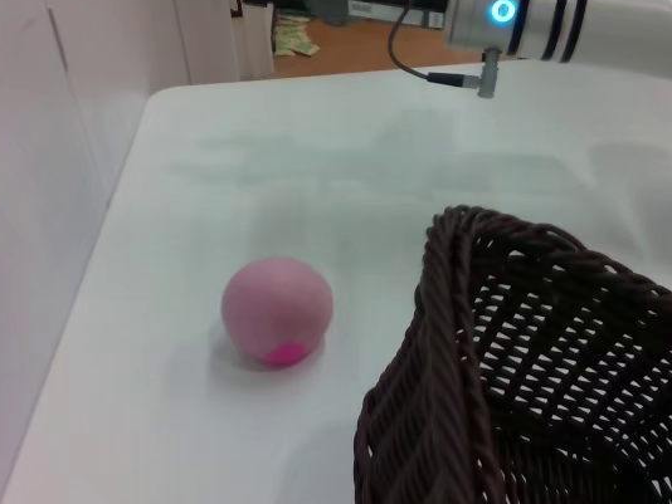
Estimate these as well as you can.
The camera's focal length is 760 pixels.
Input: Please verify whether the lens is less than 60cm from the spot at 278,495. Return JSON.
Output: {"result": true}
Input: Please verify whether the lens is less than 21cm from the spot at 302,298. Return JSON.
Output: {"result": false}
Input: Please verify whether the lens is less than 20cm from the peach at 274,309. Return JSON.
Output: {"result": false}
